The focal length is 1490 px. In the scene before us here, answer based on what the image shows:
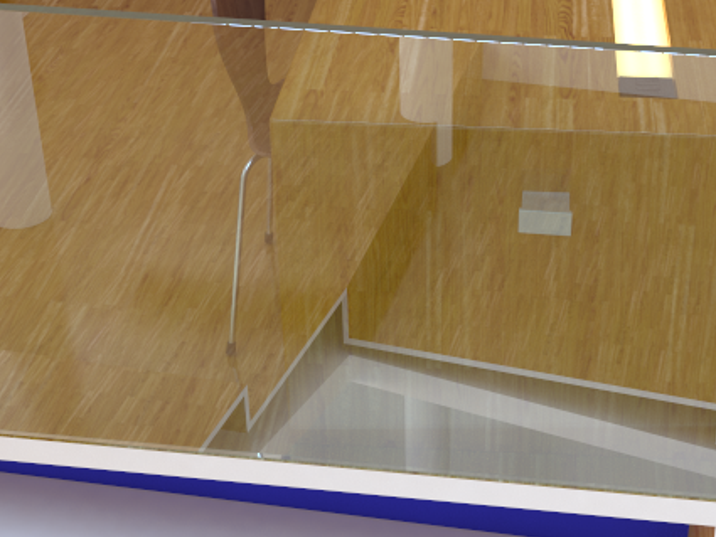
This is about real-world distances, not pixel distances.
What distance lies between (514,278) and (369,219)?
23 cm

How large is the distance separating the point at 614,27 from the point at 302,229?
67cm

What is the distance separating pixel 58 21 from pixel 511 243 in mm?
722

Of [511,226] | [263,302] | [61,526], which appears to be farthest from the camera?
[61,526]

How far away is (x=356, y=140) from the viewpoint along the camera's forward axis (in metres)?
2.17

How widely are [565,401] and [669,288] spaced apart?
0.87ft

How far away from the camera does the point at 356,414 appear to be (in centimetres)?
243

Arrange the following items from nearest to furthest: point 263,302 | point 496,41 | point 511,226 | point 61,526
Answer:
1. point 496,41
2. point 511,226
3. point 263,302
4. point 61,526

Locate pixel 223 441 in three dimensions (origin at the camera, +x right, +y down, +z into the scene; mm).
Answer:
(-221, 288, 2509)

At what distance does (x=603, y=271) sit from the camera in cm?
220

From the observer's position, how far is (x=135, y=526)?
9.19 ft

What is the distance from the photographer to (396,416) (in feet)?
7.92

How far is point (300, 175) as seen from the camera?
7.27 ft

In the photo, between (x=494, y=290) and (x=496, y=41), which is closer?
(x=496, y=41)

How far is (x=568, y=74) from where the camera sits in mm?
2048

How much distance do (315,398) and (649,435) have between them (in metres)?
0.54

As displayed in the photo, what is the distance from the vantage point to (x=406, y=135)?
2.15 m

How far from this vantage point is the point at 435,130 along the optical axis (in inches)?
84.0

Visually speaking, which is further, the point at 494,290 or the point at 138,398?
the point at 138,398

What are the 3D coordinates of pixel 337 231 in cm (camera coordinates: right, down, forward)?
(-3, -6, 225)

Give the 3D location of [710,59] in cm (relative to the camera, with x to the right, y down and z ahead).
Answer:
(48, -28, 200)

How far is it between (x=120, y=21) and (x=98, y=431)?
2.45 ft
